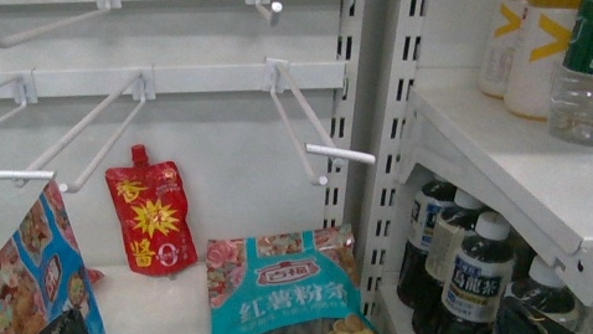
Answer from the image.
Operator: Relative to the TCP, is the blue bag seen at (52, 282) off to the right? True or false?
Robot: False.
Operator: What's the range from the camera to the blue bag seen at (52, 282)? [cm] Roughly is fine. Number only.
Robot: 40
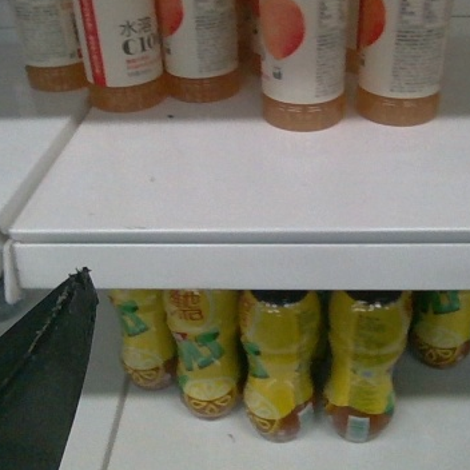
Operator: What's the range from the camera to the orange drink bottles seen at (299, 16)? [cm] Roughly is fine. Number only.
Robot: 35
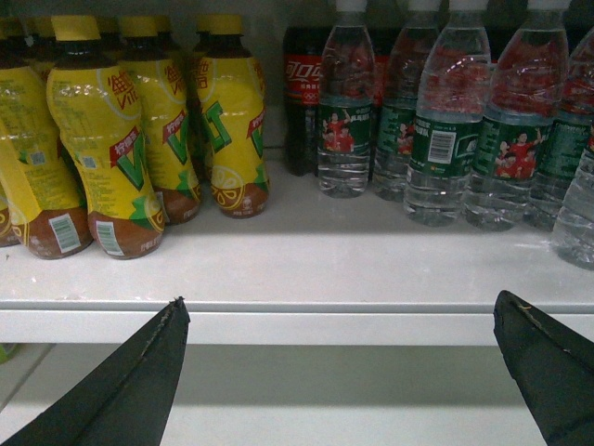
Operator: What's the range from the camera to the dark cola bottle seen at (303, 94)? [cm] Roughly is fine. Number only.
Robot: 47
